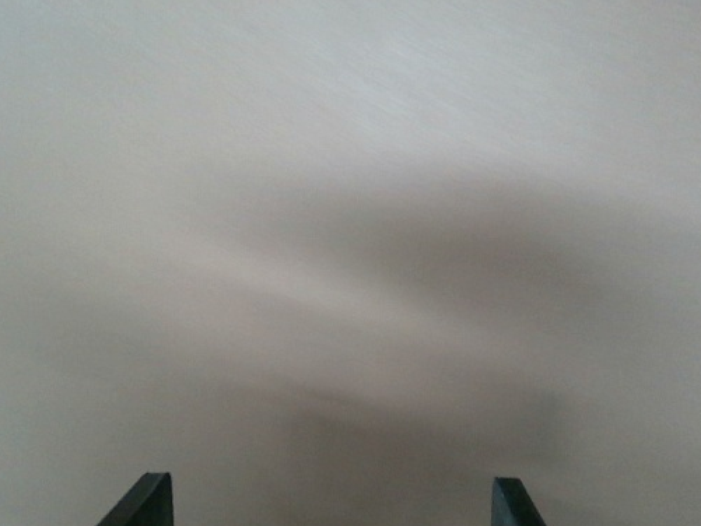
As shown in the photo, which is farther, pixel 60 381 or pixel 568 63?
pixel 60 381

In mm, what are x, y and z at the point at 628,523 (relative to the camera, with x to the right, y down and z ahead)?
(110, 103, 205)

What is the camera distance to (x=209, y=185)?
208 millimetres

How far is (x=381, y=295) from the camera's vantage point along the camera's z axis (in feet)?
0.671

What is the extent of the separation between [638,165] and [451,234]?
0.066 m

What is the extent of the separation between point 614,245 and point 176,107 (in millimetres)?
166

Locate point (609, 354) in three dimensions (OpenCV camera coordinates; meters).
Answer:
(0.095, 0.034, 0.193)

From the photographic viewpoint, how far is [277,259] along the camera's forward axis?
0.687 ft

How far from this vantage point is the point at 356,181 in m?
0.198

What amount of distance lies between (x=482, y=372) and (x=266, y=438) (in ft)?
0.308

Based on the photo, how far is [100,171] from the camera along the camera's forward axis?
0.707 feet

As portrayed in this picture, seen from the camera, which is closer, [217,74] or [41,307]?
[217,74]

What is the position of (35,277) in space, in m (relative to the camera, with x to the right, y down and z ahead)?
(-0.132, 0.006, 0.231)

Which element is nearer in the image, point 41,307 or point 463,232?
point 463,232

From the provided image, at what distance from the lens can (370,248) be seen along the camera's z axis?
202 millimetres

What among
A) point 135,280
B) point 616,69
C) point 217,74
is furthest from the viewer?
point 135,280

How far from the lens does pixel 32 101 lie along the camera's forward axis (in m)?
0.215

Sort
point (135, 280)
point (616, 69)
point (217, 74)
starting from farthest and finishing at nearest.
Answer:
point (135, 280), point (217, 74), point (616, 69)

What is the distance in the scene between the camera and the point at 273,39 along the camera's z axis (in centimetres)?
19.3

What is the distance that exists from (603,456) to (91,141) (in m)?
0.232

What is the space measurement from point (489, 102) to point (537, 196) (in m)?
0.036

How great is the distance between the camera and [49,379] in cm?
24.0

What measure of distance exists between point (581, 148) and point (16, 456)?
10.89 inches
